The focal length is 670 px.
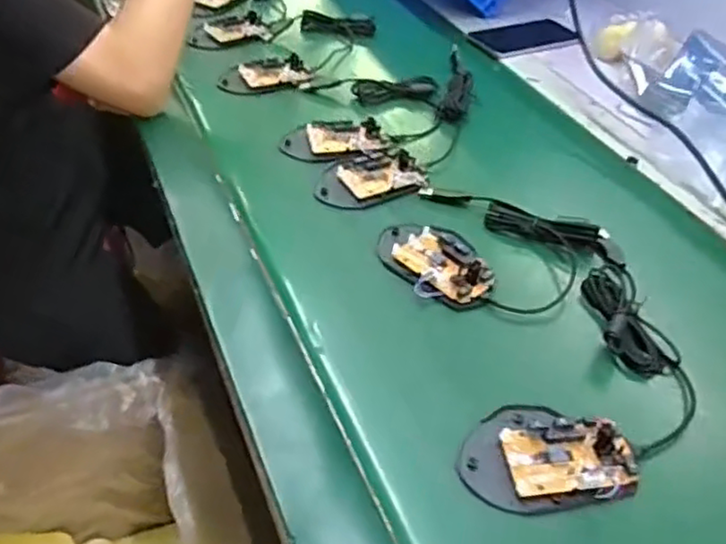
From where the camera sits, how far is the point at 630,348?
1.570ft

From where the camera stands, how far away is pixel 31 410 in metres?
0.652

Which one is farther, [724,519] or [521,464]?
[724,519]

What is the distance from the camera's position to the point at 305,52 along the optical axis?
0.879 metres

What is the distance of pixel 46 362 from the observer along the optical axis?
0.875 m

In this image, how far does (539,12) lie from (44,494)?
0.873 meters

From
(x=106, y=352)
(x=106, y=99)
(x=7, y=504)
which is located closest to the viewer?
(x=106, y=99)

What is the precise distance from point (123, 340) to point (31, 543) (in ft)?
0.835

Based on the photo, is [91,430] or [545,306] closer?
[545,306]

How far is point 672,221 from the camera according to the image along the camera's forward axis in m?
0.619

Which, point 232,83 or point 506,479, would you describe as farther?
point 232,83

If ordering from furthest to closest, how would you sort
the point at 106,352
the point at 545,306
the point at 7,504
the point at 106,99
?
the point at 106,352
the point at 7,504
the point at 106,99
the point at 545,306

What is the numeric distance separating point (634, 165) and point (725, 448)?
291mm

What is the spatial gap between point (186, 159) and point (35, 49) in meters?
0.196

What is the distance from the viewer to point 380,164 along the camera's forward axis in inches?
24.95

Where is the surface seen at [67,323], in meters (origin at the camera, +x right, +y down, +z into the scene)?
(-0.374, 0.065, 0.869)

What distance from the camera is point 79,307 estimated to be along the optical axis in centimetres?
87.3

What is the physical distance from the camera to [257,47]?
83.2cm

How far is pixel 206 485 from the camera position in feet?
2.151

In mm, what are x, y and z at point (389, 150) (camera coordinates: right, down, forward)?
(27, -119, 653)

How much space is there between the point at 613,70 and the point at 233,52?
48.0 cm

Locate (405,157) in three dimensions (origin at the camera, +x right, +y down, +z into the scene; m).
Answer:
(0.040, -0.109, 0.637)

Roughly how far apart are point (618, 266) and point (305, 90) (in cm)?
39.7
